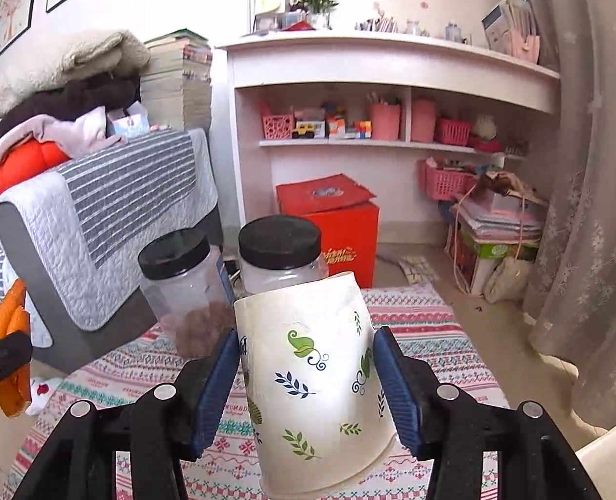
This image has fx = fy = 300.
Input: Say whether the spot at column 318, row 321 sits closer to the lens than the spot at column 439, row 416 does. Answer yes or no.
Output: No.
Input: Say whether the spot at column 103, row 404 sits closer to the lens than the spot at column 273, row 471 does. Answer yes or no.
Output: No.
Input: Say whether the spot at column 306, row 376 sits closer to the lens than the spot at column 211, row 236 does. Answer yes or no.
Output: Yes.
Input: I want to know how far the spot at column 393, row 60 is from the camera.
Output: 586 millimeters.
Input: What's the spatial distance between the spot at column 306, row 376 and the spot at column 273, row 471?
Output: 39 millimeters.
